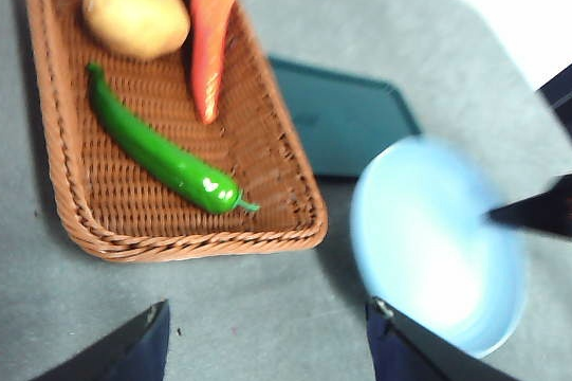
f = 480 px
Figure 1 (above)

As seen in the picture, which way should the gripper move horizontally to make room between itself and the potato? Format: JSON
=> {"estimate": "right"}
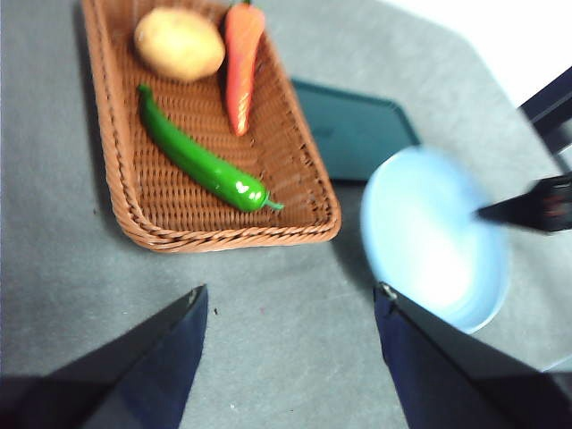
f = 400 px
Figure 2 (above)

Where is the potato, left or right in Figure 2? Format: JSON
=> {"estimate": "left"}
